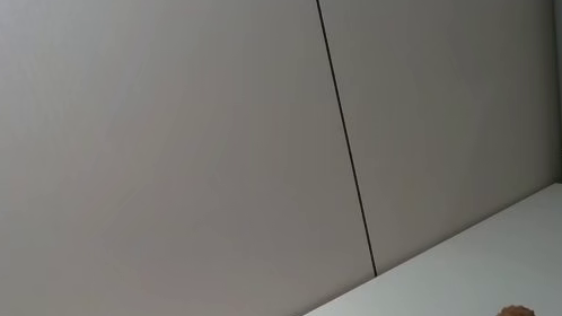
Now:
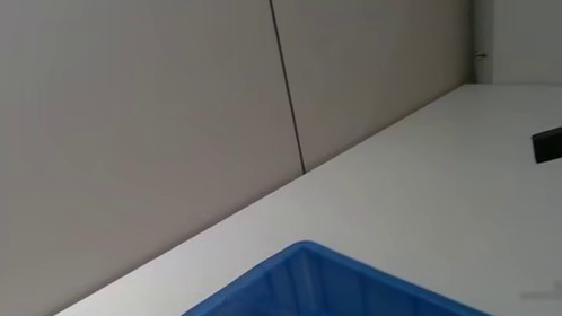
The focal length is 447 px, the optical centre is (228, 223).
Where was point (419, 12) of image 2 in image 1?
[498, 118]
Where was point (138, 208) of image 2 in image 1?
[211, 308]
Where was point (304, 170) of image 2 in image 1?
[375, 273]
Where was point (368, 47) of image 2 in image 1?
[443, 154]
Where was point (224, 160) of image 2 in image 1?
[294, 264]
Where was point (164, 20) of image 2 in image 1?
[242, 144]
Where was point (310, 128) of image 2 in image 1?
[382, 232]
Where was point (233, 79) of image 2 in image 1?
[304, 191]
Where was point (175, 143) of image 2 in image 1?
[248, 250]
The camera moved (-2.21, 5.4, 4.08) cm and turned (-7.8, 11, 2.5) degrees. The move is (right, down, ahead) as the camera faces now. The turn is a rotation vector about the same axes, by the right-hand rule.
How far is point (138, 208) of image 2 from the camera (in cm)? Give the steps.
Match in image 1: (211, 308)
Lens distortion: small
Corrected for the turn = (211, 308) rotated by (7.8, -11, -2.5) degrees = (127, 250)
Parallax in y = 250 - 208 = 42 px
Pixels from centre = 250 - 223 = 27 px
Depth = (focal length × move down - pixels from centre × move ahead) / parallax = (447 × 5.4 - 27 × 4.08) / 42 = (2413.8 - 110.16) / 42 = 2303.64 / 42 = 54.8 cm
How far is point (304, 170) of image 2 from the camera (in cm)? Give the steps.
Match in image 1: (375, 273)
Lens distortion: small
Corrected for the turn = (375, 273) rotated by (7.8, -11, -2.5) degrees = (285, 207)
Parallax in y = 207 - 170 = 37 px
Pixels from centre = 207 - 223 = -16 px
Depth = (focal length × move down - pixels from centre × move ahead) / parallax = (447 × 5.4 - (-16) × 4.08) / 37 = (2413.8 - (-65.28)) / 37 = 2479.08 / 37 = 67.0 cm
